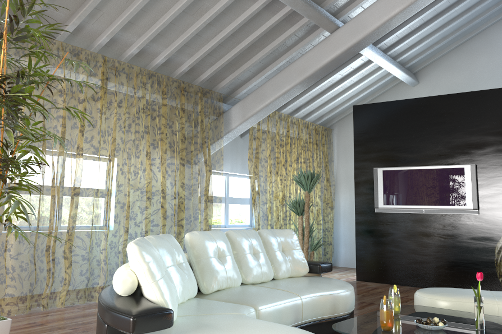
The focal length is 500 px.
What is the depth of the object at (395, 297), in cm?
325.2
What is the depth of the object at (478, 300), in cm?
288.9
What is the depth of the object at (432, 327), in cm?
286.3
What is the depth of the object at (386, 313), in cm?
279.1
